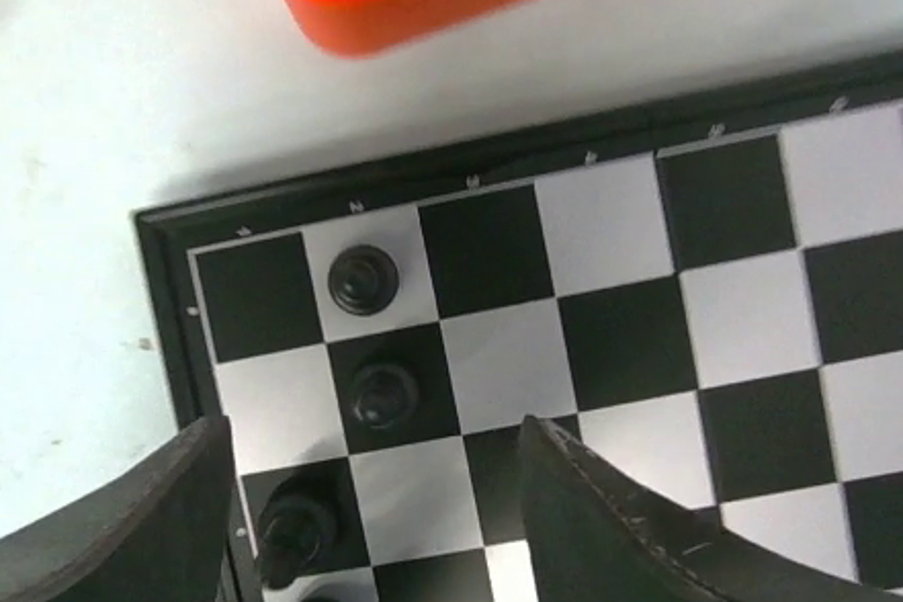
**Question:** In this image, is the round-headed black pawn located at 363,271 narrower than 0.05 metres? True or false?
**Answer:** True.

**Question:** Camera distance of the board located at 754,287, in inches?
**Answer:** 9.2

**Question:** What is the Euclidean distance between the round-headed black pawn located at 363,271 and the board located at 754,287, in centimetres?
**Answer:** 11.5

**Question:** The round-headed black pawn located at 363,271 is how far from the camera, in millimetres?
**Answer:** 235

